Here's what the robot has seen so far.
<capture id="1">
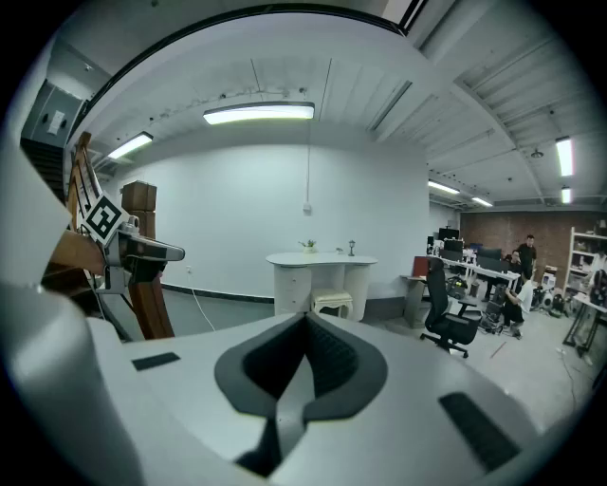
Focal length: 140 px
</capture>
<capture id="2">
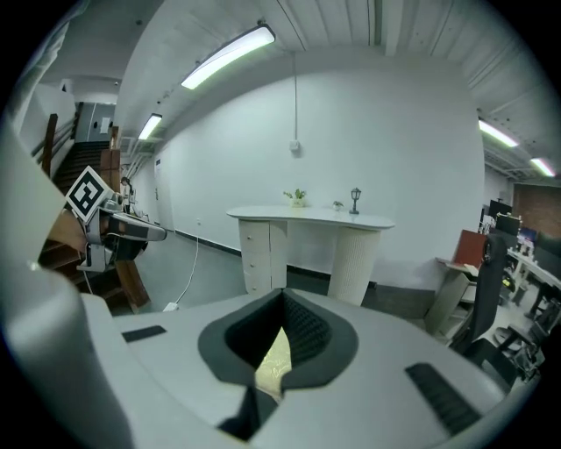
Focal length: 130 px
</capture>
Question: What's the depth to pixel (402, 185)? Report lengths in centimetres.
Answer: approximately 85 centimetres

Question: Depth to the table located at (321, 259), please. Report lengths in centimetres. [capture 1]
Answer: approximately 146 centimetres

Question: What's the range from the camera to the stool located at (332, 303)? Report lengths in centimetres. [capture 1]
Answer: approximately 132 centimetres

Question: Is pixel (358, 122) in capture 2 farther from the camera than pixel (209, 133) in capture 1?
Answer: no

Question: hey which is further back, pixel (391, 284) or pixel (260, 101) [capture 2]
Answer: pixel (260, 101)

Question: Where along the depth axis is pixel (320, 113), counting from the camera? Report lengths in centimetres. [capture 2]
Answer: approximately 101 centimetres

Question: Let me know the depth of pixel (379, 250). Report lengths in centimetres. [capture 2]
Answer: approximately 101 centimetres

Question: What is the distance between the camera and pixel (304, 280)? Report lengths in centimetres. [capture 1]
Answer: approximately 139 centimetres

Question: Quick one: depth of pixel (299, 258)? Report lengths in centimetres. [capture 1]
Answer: approximately 149 centimetres

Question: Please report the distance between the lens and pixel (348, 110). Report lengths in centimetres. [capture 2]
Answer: approximately 90 centimetres

